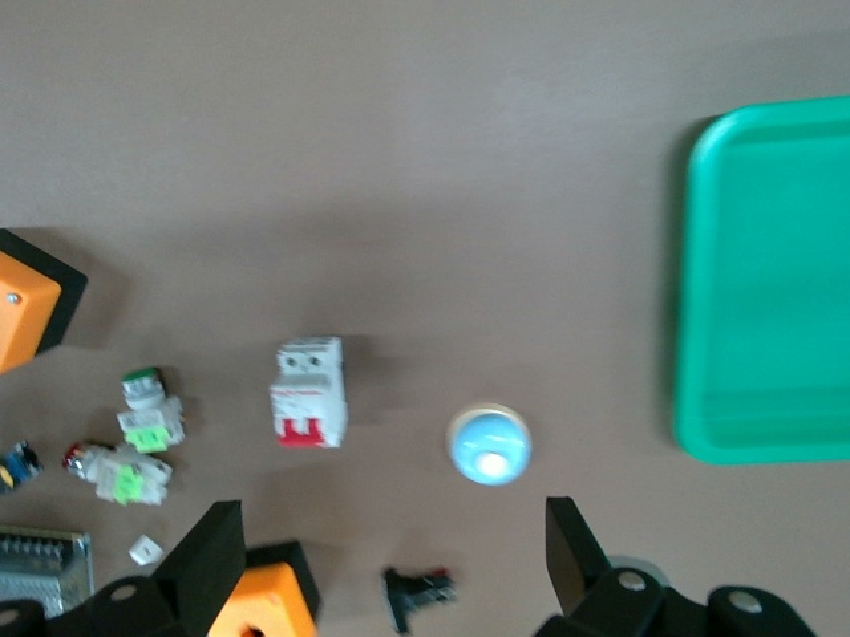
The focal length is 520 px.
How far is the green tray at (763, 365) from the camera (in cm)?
38.4
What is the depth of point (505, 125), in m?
0.364
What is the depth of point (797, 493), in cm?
43.8
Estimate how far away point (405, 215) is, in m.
0.385
